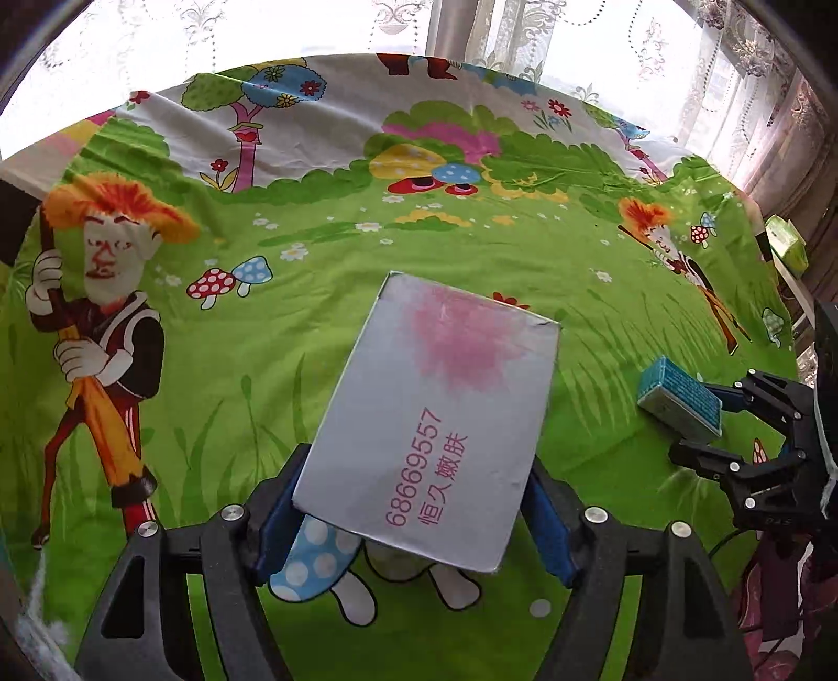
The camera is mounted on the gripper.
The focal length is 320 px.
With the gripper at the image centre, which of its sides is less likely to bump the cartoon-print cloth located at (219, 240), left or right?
right

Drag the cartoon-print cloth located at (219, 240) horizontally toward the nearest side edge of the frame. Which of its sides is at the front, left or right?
left

